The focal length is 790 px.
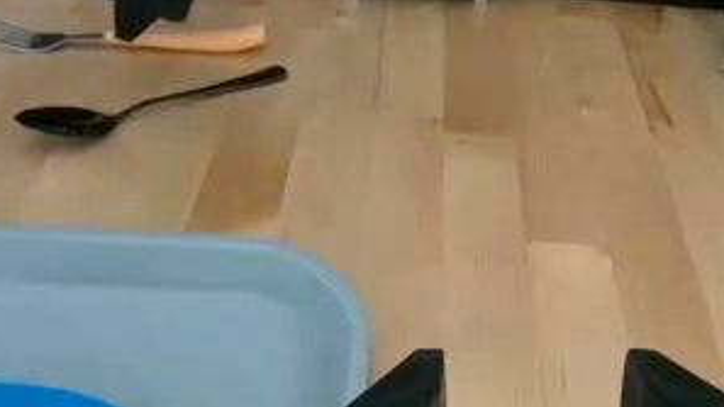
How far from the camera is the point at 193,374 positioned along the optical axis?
0.38 meters

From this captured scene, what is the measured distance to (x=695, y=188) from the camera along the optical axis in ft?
1.61

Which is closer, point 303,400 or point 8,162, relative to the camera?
point 303,400

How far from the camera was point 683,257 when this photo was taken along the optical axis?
442 millimetres

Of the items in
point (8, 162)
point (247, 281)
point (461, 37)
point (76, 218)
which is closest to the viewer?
point (247, 281)

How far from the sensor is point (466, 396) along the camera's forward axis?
369 millimetres

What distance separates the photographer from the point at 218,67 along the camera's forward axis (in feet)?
1.93

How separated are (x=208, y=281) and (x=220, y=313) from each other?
0.061 feet

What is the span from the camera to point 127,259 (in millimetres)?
415

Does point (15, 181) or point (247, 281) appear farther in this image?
point (15, 181)

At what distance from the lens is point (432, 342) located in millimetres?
394

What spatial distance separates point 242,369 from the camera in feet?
1.25

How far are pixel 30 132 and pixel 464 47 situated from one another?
31.2cm

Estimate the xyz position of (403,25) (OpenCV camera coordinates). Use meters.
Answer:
(0.035, -0.142, 0.645)

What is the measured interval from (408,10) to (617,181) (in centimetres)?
25.4

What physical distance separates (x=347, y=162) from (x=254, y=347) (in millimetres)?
156

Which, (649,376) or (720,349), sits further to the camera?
(720,349)

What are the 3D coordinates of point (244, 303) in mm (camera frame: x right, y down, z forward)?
(-58, 51, 410)

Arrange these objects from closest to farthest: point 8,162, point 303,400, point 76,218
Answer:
point 303,400, point 76,218, point 8,162

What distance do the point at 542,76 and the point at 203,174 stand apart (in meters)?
0.26

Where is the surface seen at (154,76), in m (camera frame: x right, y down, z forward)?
(-0.141, -0.087, 0.576)

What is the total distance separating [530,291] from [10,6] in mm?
465

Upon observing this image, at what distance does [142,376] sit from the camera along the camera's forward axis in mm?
378
